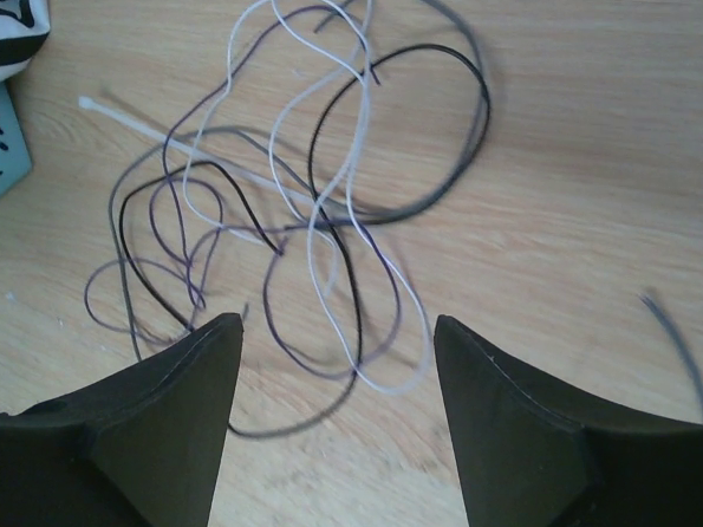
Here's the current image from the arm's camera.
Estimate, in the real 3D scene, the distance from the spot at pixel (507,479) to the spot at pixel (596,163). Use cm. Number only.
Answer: 17.7
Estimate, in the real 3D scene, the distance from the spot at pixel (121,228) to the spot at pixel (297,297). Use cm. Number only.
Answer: 14.9
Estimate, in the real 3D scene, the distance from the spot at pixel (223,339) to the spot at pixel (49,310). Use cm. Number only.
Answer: 32.1
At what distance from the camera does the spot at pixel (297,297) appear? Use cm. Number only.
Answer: 27.7
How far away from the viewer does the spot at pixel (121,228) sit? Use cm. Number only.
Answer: 32.9
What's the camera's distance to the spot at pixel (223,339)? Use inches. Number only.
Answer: 5.1
